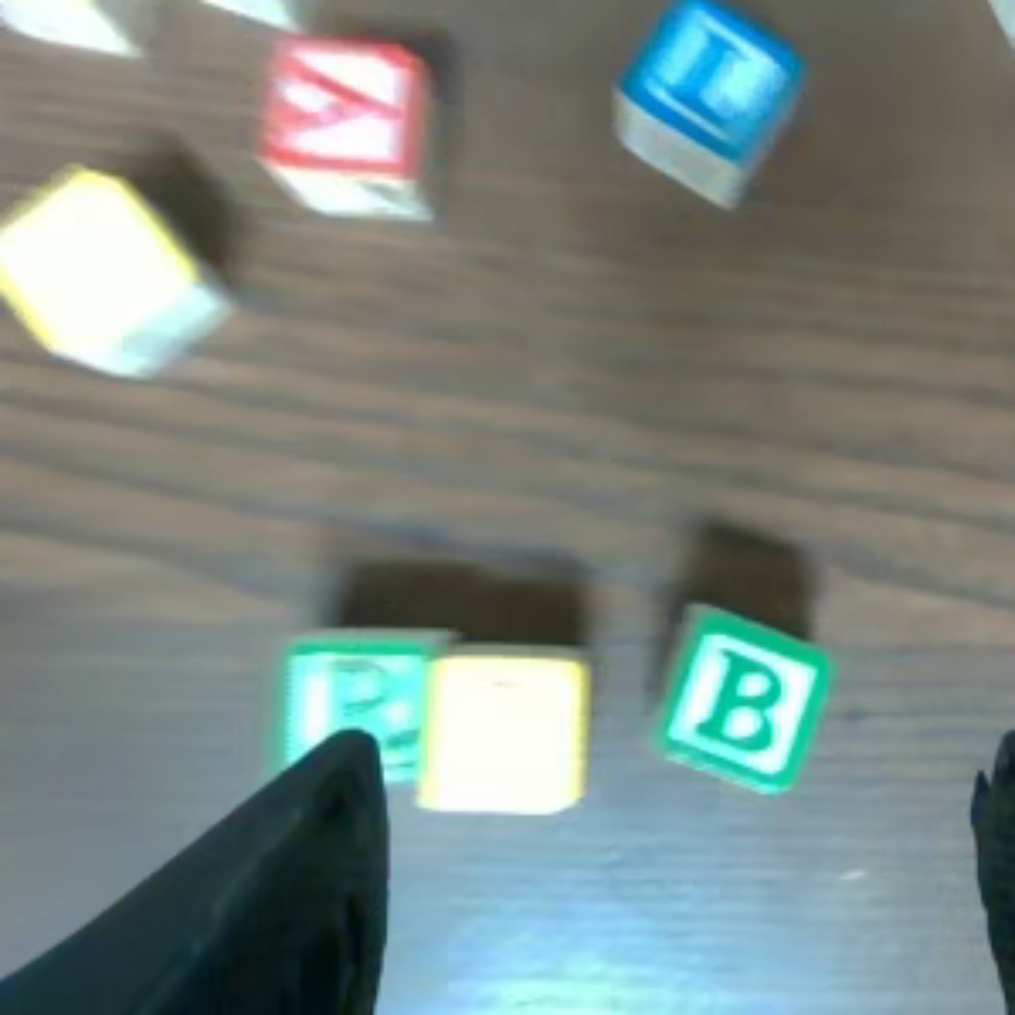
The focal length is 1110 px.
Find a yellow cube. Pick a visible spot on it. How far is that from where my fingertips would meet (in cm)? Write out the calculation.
Where the fingertips would meet: pixel (662, 795), depth ≈ 9.5 cm
Yellow cube: pixel (504, 731), depth ≈ 22.3 cm
Forward = object depth − fingertip depth = 22.3 − 9.5 = 12.8 cm
Right of the fingertips ≈ -3.3 cm
Down from the fingertips ≈ 3.2 cm
Total distance = √(forward² + right² + down²) = √(12.8² + (-3.3)² + 3.2²) = 13.6 cm
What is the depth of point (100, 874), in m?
0.24
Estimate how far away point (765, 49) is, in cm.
24.4
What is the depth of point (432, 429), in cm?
25.9
